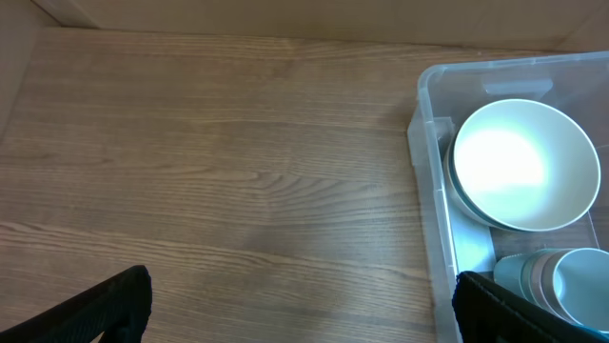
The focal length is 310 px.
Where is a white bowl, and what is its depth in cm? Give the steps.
Position in the image: (525, 158)
Edge pixels: (523, 100), (523, 230)
Span in the image = 230 - 100 = 130 px
Real span ≈ 16.7 cm
Depth = focal length * real span / span in the image = 310 * 16.7 / 130 = 39.8 cm
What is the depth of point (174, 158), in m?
0.515
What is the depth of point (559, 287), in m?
0.368
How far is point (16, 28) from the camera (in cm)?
55.4
